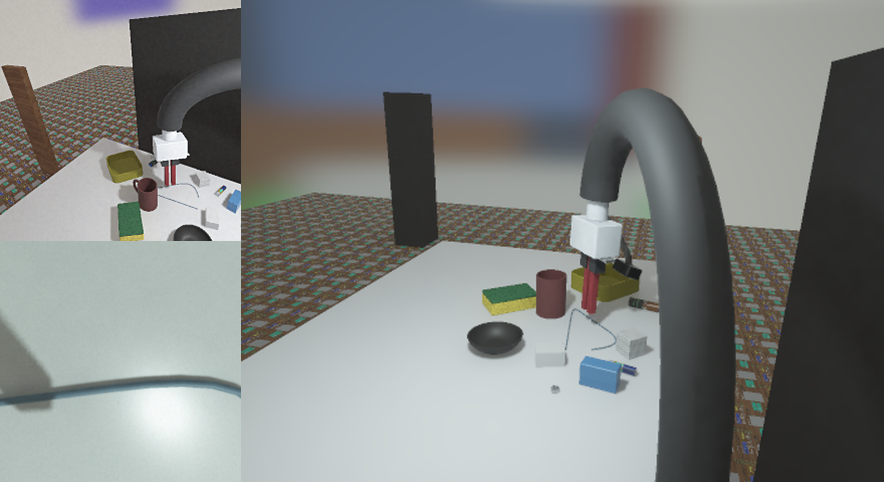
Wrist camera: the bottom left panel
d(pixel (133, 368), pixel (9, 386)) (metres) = 0.048
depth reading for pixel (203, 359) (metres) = 0.118
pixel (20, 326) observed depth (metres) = 0.100
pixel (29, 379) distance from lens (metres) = 0.108
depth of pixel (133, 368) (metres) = 0.114
